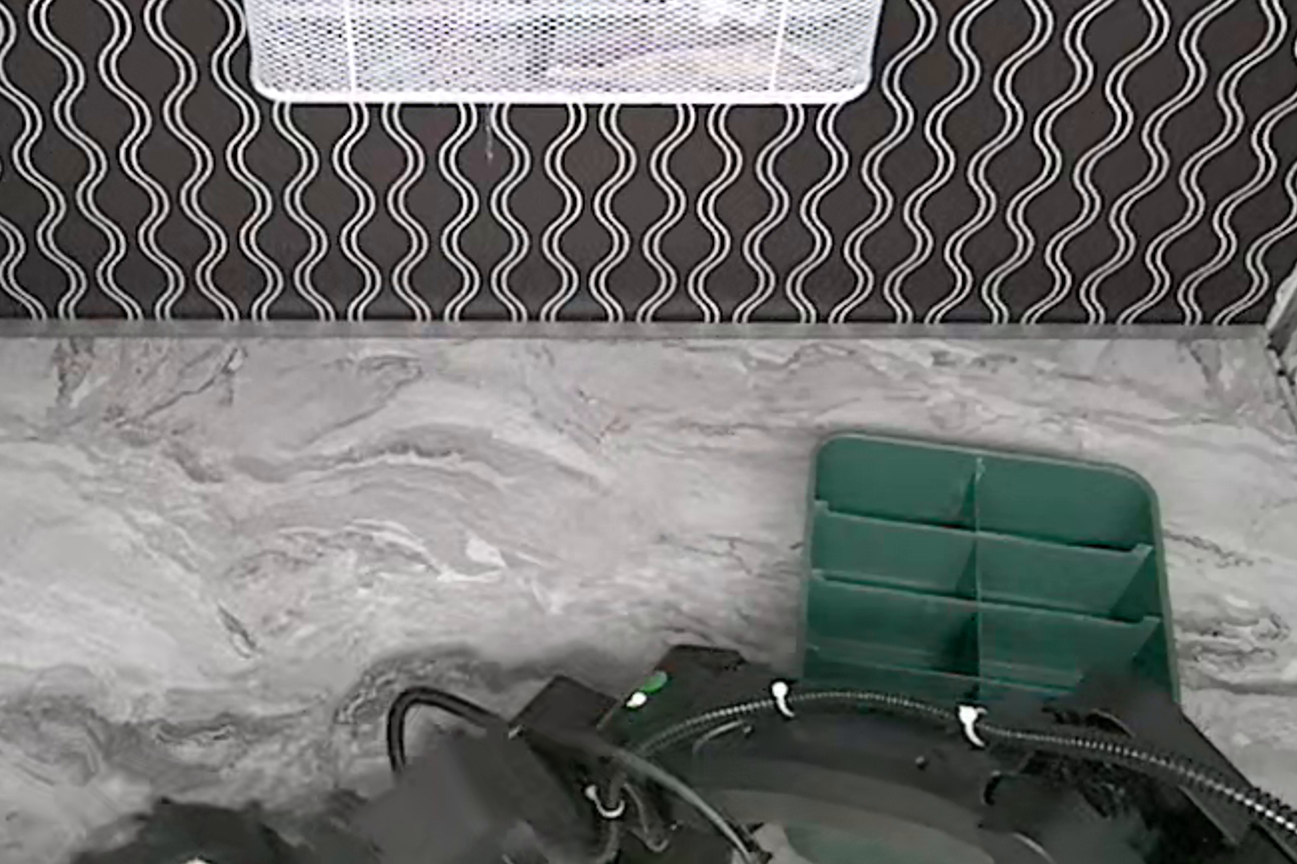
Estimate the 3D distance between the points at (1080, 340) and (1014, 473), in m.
0.25
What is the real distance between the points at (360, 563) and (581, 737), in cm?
34.4
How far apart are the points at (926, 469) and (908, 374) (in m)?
0.18
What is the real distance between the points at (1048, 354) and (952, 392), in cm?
9.7
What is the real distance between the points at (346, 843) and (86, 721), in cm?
51.5
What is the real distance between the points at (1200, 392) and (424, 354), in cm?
62.6
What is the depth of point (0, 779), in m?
0.98
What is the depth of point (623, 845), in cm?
71.0
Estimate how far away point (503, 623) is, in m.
1.06
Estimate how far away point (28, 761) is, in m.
0.98
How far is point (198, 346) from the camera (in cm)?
121.9
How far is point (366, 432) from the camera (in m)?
1.17
